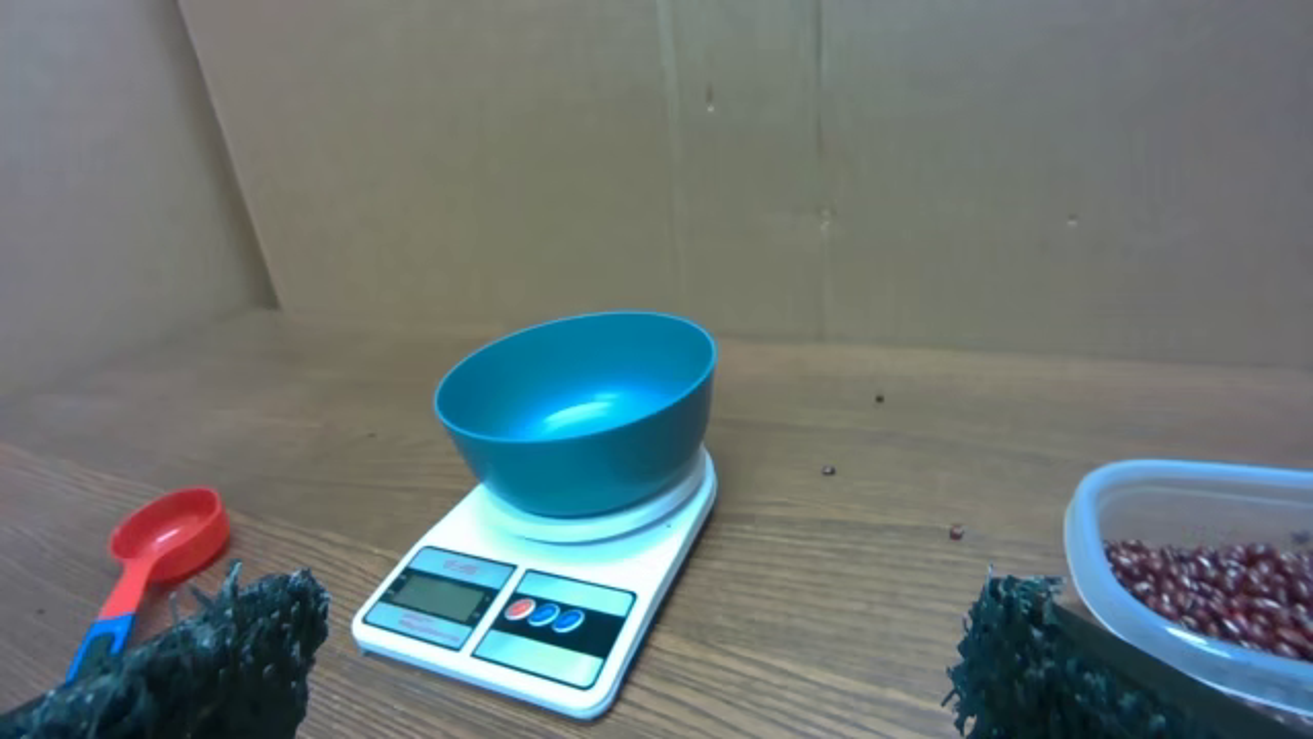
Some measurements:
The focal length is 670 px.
Input: Could a parallel gripper set to 30 centimeters close around the blue bowl at column 571, row 403? Yes or no?
Output: yes
Input: Do you think the display at column 435, row 596 or the blue bowl at column 571, row 403 is closer to the camera?
Output: display
Input: Calculate the distance from the white scale at column 513, row 606 to the display at column 435, row 596. [centimeters]
Output: 4.9
